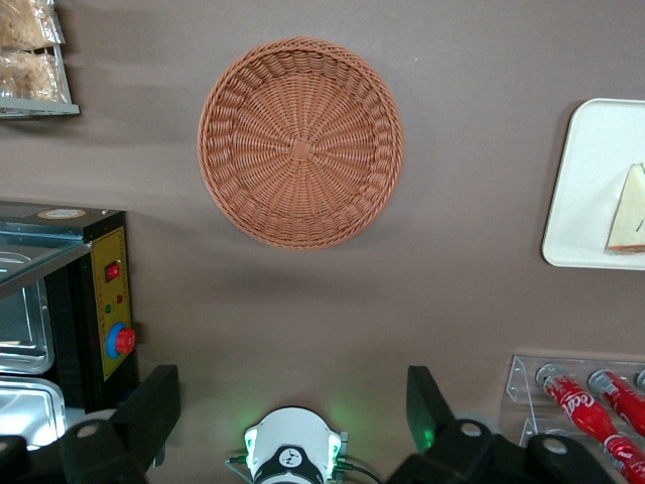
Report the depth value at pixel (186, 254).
661 millimeters
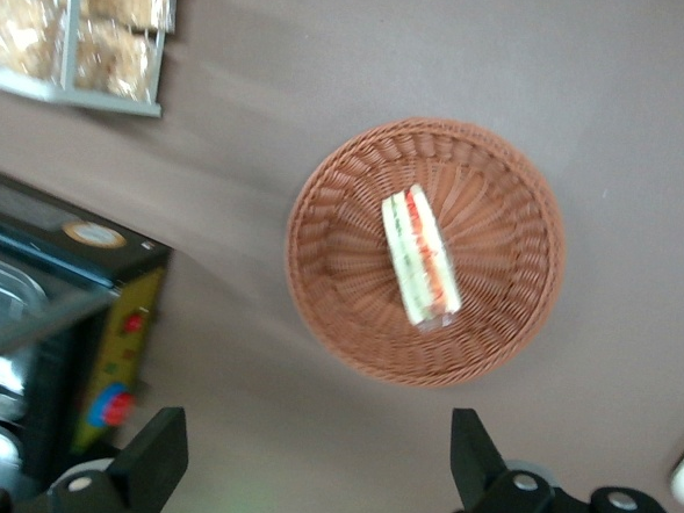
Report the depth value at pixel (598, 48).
453 millimeters
